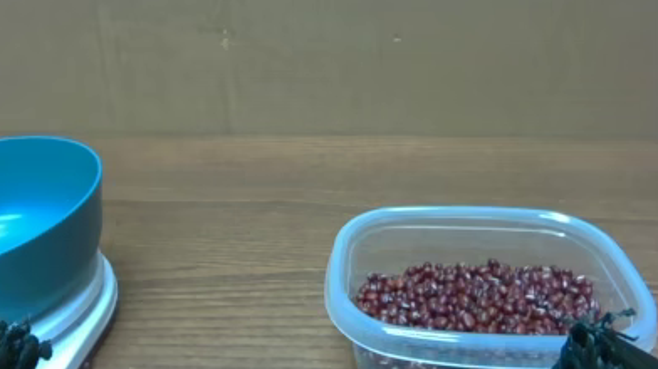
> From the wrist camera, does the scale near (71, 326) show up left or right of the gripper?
left
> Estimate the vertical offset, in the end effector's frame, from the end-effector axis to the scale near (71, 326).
down by 16.3 cm
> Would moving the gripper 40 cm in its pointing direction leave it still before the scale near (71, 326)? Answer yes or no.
no
